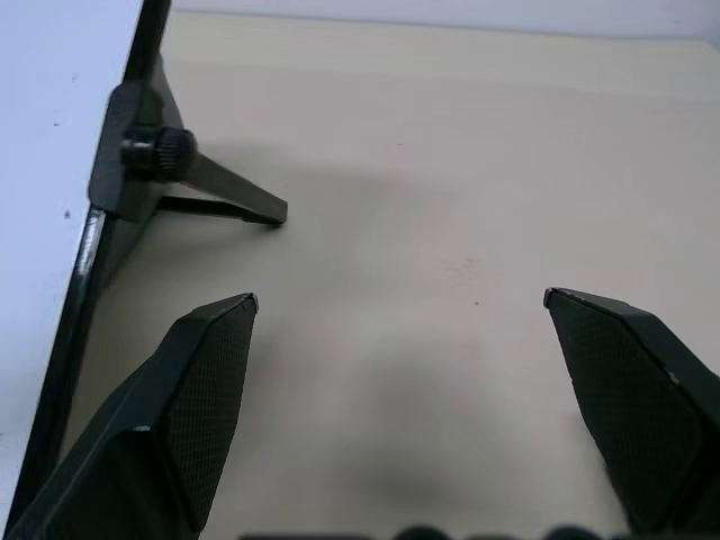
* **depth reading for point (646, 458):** 6.9 centimeters
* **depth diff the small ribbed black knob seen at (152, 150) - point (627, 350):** 3.9 centimeters
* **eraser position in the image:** not in this picture
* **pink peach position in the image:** no pink peach visible
